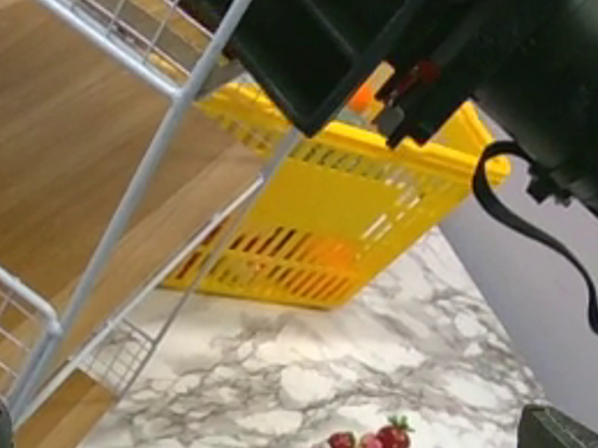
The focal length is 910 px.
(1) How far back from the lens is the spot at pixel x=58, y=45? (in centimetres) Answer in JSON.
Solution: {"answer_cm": 54.7}
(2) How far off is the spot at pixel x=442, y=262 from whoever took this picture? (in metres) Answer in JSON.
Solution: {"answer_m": 1.197}
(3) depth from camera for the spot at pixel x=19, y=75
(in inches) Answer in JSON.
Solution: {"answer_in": 19.7}
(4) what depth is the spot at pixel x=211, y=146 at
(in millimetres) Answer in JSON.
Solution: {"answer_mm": 553}
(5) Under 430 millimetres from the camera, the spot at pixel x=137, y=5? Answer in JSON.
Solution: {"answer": true}
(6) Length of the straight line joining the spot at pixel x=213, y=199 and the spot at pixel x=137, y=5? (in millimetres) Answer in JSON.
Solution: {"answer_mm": 272}
